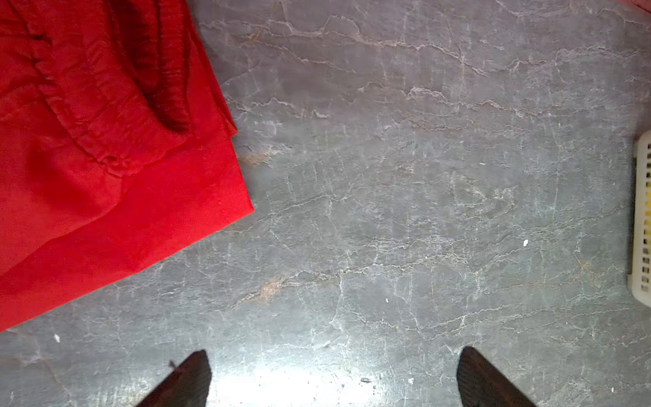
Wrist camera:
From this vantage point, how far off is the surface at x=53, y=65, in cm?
I'd estimate 15.6 cm.
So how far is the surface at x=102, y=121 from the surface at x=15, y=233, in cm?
Straight line: 7.2 cm.
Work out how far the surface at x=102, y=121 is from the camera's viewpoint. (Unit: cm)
It's about 16.1 cm away.
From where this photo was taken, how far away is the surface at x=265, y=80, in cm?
22.6 cm, roughly.
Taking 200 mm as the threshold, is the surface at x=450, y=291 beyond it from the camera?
Yes
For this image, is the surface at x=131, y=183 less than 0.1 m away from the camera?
No
